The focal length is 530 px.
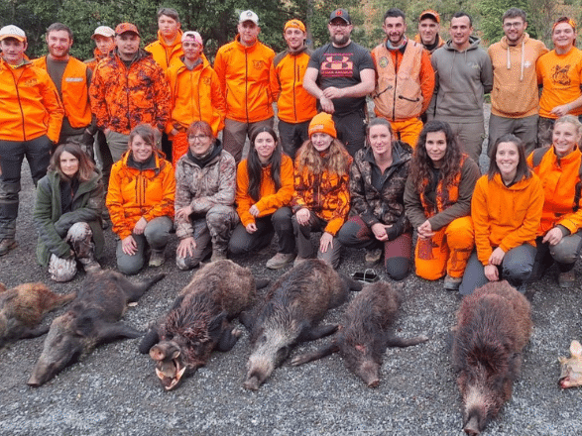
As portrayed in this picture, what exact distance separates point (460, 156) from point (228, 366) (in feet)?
10.2

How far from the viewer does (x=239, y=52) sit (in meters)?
7.15

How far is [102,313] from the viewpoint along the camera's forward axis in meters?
4.94

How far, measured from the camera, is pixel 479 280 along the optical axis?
5069 mm

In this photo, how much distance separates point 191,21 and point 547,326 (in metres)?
16.8

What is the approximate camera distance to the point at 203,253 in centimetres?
626

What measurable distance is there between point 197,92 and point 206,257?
89.7 inches

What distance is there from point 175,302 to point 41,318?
1.48 meters

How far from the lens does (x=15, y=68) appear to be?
6522 millimetres

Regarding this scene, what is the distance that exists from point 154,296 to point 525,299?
3.65 meters

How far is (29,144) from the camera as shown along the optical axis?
6722mm

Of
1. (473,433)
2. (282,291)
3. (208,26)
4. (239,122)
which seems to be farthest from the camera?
(208,26)

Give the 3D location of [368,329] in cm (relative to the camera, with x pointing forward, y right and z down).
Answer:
(440, 65, 94)

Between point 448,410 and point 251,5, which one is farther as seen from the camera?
point 251,5

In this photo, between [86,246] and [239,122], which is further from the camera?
[239,122]

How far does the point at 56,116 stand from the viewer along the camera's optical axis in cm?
692

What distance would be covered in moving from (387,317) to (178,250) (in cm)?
266

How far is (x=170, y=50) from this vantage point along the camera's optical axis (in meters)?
7.49

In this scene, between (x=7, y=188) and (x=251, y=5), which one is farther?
(x=251, y=5)

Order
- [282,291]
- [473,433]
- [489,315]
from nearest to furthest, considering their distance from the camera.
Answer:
[473,433] → [489,315] → [282,291]

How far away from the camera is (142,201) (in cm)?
628

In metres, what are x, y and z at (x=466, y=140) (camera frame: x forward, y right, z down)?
(6.79, 2.30, -1.02)

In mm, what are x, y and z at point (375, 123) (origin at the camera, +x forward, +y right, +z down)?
(5664, 914, -1025)
